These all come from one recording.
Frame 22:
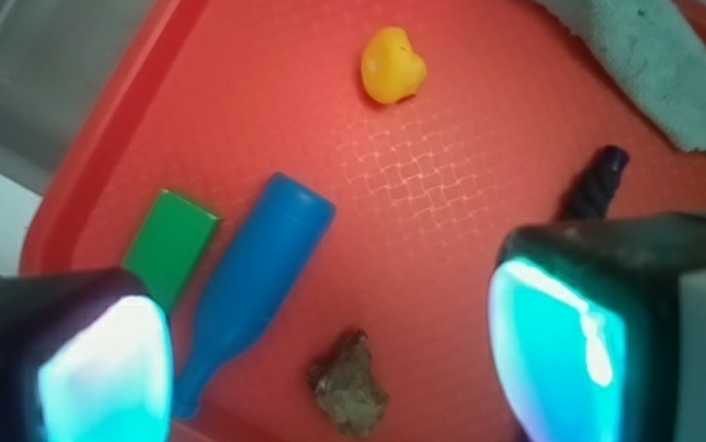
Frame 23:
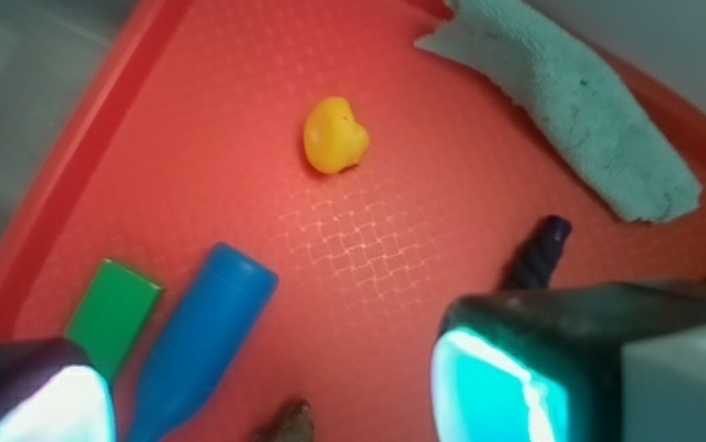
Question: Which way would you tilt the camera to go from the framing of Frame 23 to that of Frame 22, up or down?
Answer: down

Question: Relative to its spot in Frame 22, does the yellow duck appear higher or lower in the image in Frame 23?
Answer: lower

